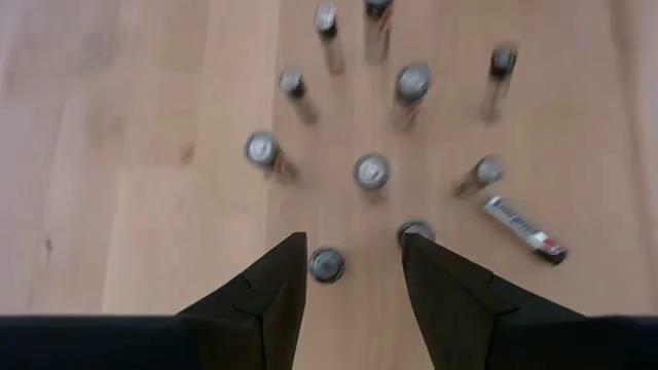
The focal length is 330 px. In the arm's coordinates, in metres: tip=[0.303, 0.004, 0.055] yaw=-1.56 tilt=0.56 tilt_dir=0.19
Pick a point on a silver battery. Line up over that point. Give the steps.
Silver battery: pixel (414, 76)
Spot straight below the gripper: (365, 250)
Offset right in the picture ≈ 0.023 m
Offset up in the picture ≈ 0.069 m
Picture right, in the arm's axes = (cos(yaw), sin(yaw)) = (cos(-1.56), sin(-1.56)) = (0.011, -1.000)
Picture up, in the arm's axes = (-sin(yaw), cos(yaw)) = (1.000, 0.011)
Move = offset right × picture right + offset up × picture up = 0.023 × (0.011, -1.000) + 0.069 × (1.000, 0.011) = (0.069, -0.022) m
New position = tip + move = (0.303, 0.004) + (0.069, -0.022) = (0.372, -0.018) m
Distance to move = √(0.069² + (-0.022)²) = 0.072 m
Lined up already (within 0.02 m)? 0.072 ≥ 0.02, so no
